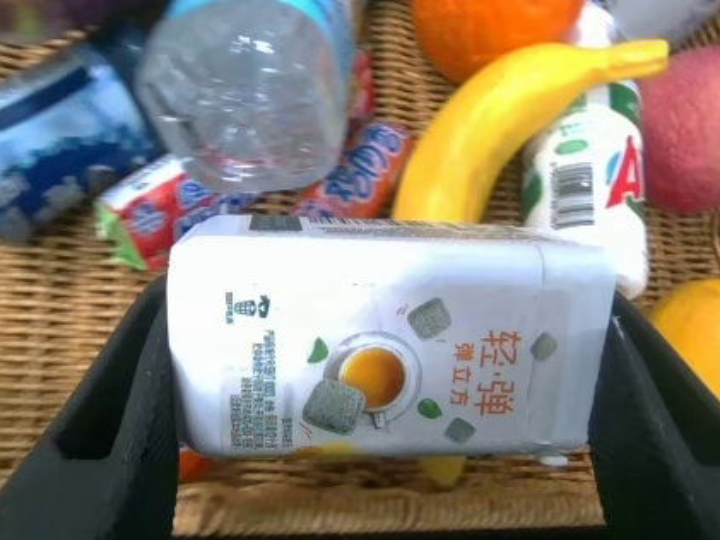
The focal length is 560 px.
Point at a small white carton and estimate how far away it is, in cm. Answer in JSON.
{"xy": [383, 342], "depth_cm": 9.4}
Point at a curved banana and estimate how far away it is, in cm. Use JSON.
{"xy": [478, 120], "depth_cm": 22.2}
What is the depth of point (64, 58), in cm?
18.4
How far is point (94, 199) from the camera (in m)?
0.206
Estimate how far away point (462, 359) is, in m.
0.096
